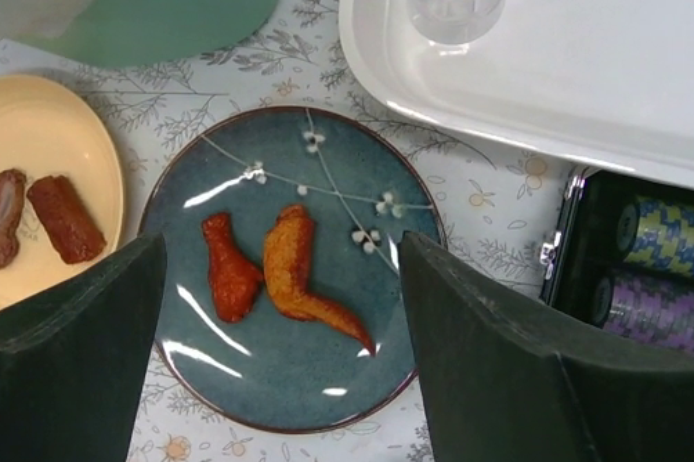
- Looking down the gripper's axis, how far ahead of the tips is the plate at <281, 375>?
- 1.9 inches
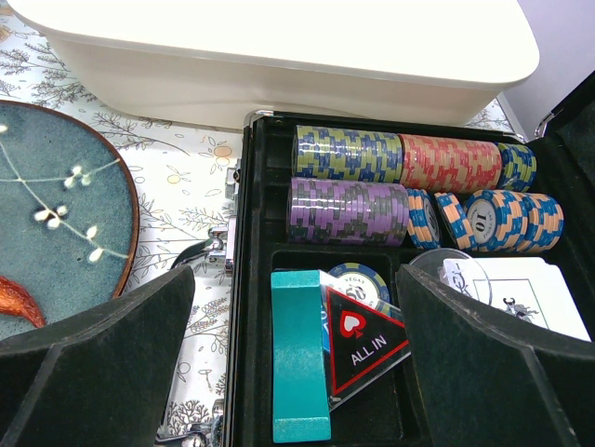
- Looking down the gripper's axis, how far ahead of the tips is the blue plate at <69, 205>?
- 2.6 inches
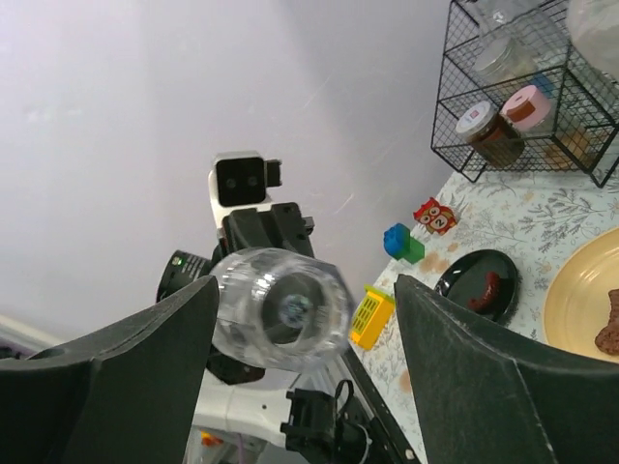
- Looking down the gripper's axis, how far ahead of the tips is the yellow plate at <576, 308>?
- 5.0 inches
